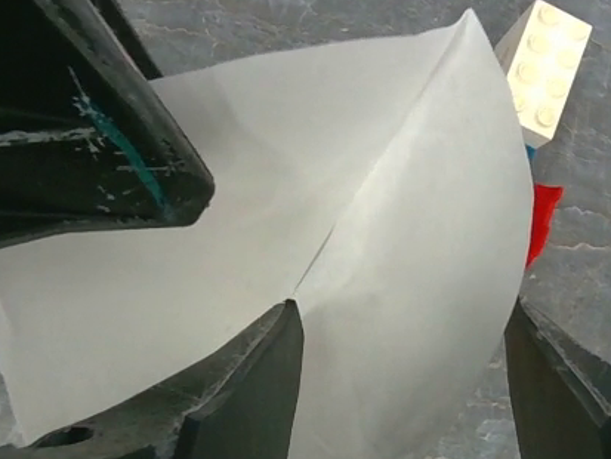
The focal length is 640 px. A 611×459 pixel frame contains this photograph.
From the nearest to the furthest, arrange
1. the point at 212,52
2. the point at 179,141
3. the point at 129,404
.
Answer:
the point at 129,404, the point at 179,141, the point at 212,52

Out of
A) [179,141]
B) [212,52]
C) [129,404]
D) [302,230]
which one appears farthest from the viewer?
[212,52]

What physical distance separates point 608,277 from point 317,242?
0.925ft

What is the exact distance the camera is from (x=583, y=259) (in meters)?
0.361

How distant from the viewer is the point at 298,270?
0.481ft

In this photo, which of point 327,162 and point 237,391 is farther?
point 327,162

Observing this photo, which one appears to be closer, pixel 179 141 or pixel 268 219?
pixel 179 141

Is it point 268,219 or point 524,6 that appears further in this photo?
point 524,6

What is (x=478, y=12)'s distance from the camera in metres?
0.378

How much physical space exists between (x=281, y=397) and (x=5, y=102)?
6.9cm

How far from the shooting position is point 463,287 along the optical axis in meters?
0.131

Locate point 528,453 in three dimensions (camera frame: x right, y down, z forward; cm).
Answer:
(4.3, 4.4, 11.8)

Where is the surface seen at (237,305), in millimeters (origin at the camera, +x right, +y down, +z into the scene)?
(-15, 18, 152)

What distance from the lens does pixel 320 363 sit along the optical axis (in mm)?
142

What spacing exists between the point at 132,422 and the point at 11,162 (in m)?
0.048

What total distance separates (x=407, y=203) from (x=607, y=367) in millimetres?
55

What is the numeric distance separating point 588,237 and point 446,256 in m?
0.271

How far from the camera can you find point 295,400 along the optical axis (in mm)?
142

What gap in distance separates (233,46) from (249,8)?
2.5cm

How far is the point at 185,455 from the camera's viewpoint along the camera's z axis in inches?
2.99

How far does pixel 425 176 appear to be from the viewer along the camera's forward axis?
0.133m

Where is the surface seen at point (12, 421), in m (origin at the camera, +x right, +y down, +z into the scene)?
(-0.140, 0.093, 0.333)

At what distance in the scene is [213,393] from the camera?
0.093 metres
